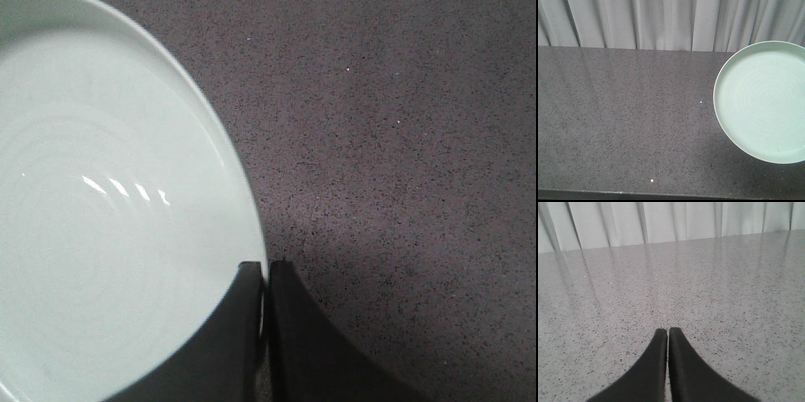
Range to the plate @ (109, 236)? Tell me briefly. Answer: 7 in, roughly.
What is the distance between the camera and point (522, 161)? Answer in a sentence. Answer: The camera is 17 in from point (522, 161).
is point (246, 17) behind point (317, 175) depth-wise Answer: yes
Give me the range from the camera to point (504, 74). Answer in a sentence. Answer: That's 20 in.
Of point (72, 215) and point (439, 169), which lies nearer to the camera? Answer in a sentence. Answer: Point (72, 215) is closest.
